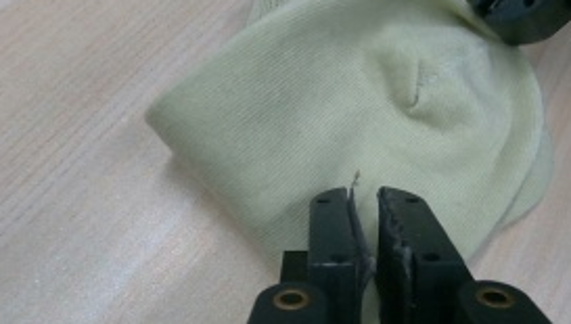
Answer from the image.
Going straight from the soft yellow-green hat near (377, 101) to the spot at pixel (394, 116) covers 0.6 centimeters.
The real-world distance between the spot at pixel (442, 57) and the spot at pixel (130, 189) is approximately 9.2 centimeters.
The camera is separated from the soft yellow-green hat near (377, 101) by 11.4 centimeters.
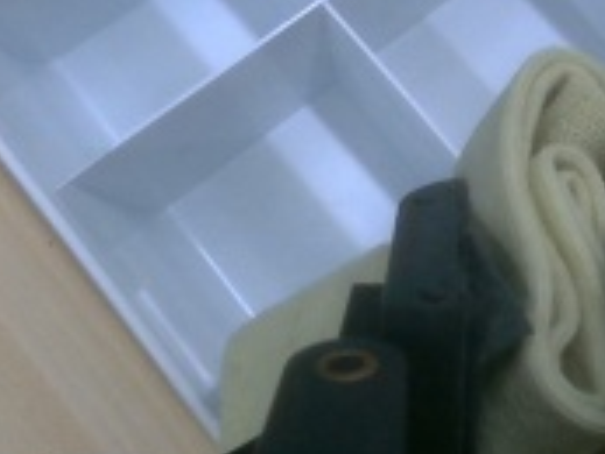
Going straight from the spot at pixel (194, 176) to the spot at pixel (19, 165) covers 7.6 centimeters.
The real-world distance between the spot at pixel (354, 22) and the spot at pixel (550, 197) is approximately 14.4 centimeters.
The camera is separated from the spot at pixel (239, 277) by 24.6 centimeters.
